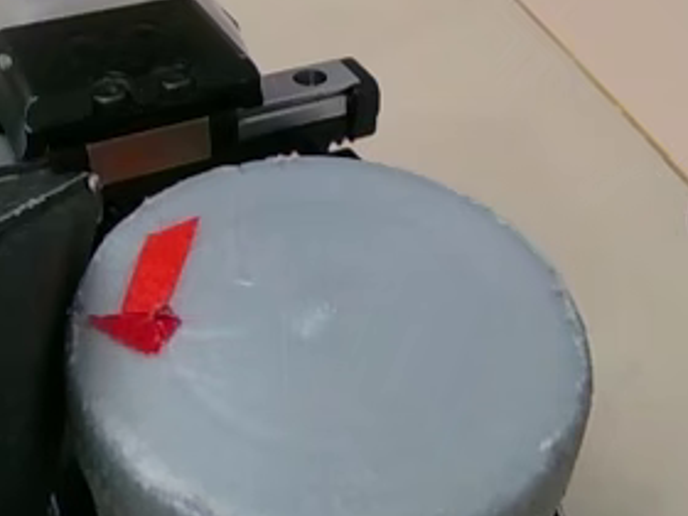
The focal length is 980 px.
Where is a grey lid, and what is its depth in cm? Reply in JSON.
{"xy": [352, 426], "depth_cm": 7.9}
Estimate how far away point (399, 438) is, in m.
0.078
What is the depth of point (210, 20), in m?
0.159
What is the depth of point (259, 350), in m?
0.084
